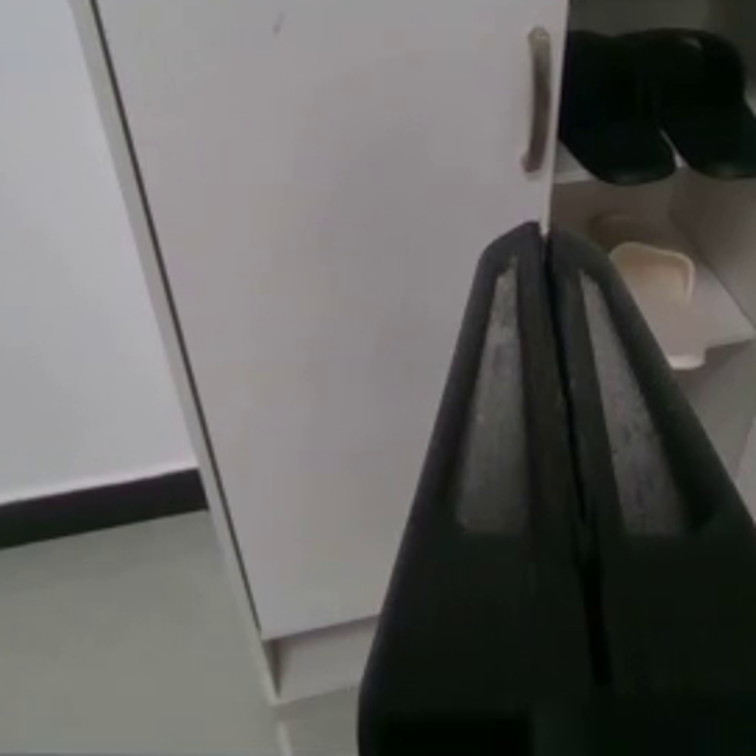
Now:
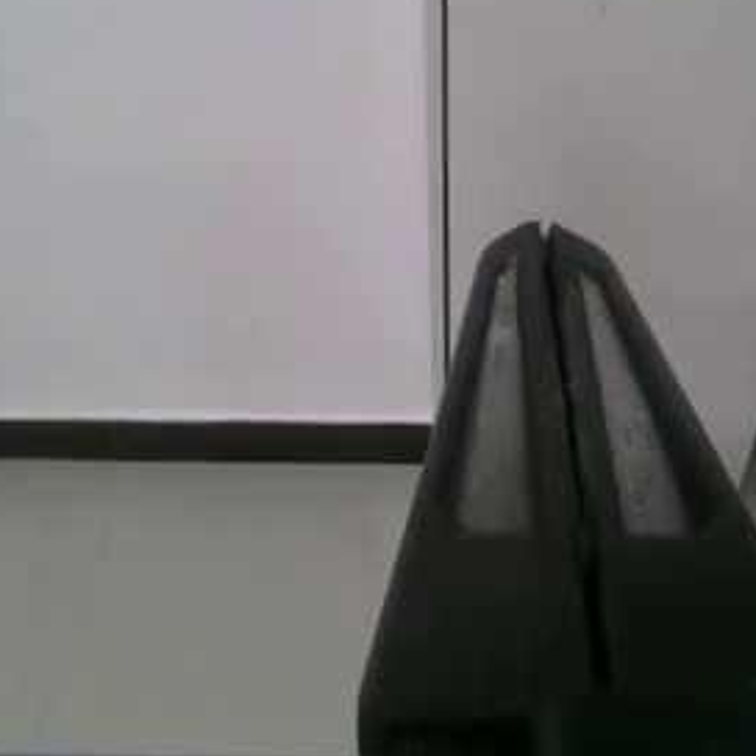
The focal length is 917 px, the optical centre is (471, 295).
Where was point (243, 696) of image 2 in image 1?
out of view
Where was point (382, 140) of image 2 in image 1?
[107, 182]
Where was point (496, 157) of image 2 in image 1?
[195, 192]
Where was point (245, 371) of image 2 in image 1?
[6, 449]
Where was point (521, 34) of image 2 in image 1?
[191, 61]
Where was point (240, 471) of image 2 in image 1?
[22, 556]
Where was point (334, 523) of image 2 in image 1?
[136, 592]
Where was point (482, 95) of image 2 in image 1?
[164, 130]
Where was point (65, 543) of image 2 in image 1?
out of view
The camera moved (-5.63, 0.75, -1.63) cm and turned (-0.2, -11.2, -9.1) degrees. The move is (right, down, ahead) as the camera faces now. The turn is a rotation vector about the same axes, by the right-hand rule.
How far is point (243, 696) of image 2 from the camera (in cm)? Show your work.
In image 1: out of view, so can't triangulate
Depth ≈ 96.3 cm
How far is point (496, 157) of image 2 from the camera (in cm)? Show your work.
In image 1: (195, 192)
Lens distortion: small
With the camera's turn undone = (195, 192) rotated by (0.2, 11.2, 9.1) degrees = (400, 166)
Shift in x = 400 − 496 = -96 px
Pixels from centre = 400 − 471 = -71 px
Depth = (focal length × move right − pixels from centre × move ahead) / shift = (917 × (-5.63) − (-71) × (-1.63)) / (-96) = (-5162.71 − 115.73) / (-96) = -5278.44 / (-96) = 55.0 cm
